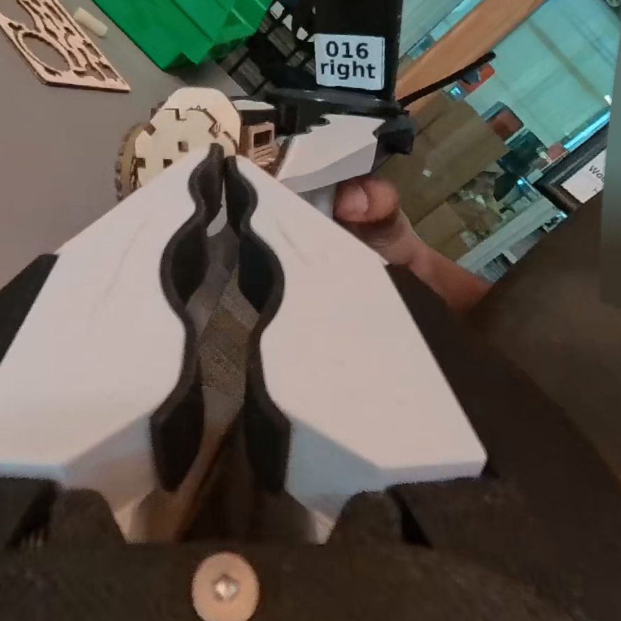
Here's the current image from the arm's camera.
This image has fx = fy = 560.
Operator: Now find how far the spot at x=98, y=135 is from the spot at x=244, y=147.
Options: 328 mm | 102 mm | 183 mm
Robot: 183 mm
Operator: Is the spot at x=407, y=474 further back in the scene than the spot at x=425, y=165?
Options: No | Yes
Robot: No
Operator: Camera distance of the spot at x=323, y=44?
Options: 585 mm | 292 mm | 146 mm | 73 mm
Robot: 292 mm
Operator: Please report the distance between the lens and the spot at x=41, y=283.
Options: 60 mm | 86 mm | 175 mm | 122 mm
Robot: 86 mm
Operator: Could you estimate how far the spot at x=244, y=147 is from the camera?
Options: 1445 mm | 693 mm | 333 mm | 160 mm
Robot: 160 mm
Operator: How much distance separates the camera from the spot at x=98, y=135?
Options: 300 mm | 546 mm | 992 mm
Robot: 300 mm
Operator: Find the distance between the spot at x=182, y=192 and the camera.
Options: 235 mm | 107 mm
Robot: 107 mm
